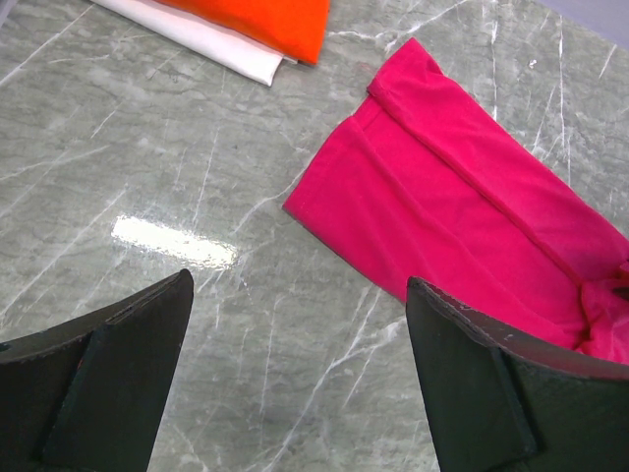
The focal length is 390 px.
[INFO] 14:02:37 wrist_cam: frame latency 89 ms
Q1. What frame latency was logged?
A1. 89 ms

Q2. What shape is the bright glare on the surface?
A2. It is a slanted, elongated rectangle.

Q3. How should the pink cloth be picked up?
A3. Pinch an edge or fold gently and lift slowly so it doesn't snag or drag.

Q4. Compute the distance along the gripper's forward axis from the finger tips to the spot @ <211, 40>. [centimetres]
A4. 26.8 centimetres

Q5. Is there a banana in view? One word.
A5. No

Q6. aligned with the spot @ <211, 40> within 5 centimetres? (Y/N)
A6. N

